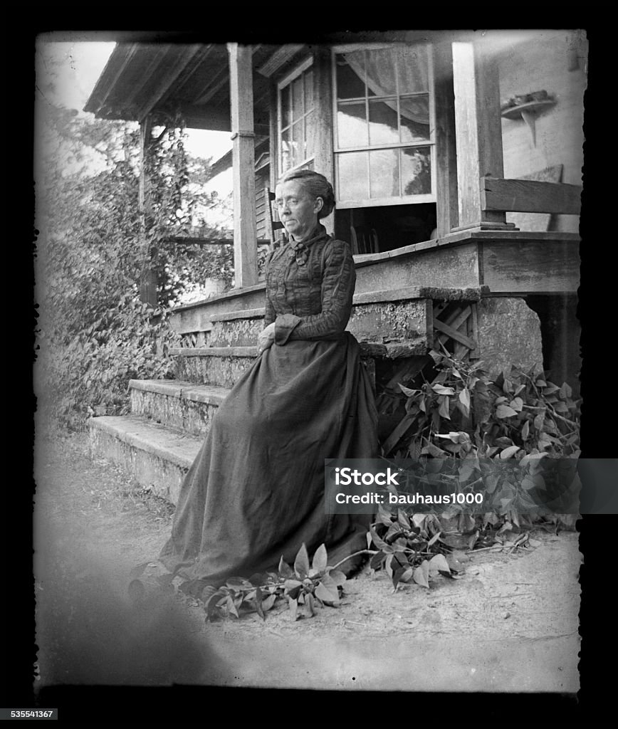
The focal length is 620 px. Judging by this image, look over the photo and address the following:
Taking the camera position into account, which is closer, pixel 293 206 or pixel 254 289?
pixel 293 206

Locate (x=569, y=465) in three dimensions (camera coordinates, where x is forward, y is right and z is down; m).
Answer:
(2.15, 0.91, 0.35)

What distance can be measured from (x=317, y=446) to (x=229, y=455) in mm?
328

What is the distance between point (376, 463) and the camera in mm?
2219

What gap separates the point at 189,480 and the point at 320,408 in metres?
0.61

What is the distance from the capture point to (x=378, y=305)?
280 cm

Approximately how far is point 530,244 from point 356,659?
200 cm

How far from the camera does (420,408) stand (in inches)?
100.0

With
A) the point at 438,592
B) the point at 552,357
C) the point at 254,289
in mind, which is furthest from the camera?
the point at 254,289

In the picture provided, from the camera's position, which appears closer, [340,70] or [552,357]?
[552,357]

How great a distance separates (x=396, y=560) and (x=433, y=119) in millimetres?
3736

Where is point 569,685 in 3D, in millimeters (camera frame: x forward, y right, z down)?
(1939, 818, 1008)

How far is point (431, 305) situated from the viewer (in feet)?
8.78

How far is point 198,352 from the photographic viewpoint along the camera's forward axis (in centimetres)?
325

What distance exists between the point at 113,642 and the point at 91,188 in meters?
1.76

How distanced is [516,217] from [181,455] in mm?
3287

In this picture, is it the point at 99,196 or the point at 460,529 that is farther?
the point at 99,196

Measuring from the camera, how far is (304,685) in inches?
76.4

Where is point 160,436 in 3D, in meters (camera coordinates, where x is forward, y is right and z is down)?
(3.09, -0.74, 0.36)

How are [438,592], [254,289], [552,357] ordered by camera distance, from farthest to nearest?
[254,289]
[552,357]
[438,592]

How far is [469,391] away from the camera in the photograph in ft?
8.45

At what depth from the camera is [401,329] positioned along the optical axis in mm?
2717

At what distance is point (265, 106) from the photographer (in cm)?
615
